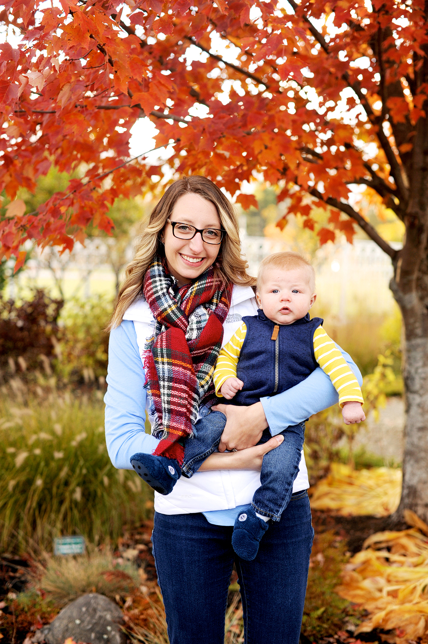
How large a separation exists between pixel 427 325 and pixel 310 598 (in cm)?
192

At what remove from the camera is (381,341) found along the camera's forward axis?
27.8 ft

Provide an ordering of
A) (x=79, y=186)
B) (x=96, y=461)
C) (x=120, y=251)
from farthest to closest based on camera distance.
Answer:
(x=120, y=251) → (x=96, y=461) → (x=79, y=186)

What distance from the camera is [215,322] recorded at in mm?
1778

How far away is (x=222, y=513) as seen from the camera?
1.65 meters

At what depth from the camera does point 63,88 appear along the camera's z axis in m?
1.87

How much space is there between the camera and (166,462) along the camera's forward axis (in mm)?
1554

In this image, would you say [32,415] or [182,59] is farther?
[32,415]

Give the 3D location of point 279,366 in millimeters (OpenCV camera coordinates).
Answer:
(224, 153, 1752)

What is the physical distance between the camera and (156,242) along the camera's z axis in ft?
6.21

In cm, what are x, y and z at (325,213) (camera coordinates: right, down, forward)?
(250, -242, 1148)

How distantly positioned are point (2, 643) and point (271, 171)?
2878 mm

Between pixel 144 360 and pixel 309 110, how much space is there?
1.81m

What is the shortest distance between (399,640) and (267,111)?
109 inches

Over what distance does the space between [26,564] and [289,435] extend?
257cm

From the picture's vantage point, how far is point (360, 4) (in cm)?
223

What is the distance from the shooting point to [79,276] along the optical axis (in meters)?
21.8

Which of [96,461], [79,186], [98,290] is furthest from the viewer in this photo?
[98,290]

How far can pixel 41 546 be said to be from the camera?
133 inches

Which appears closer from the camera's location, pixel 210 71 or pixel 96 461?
pixel 210 71

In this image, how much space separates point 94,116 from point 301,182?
115cm

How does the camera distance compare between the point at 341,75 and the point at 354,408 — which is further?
the point at 341,75

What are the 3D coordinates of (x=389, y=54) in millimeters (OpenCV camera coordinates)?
(1023, -1560, 2982)
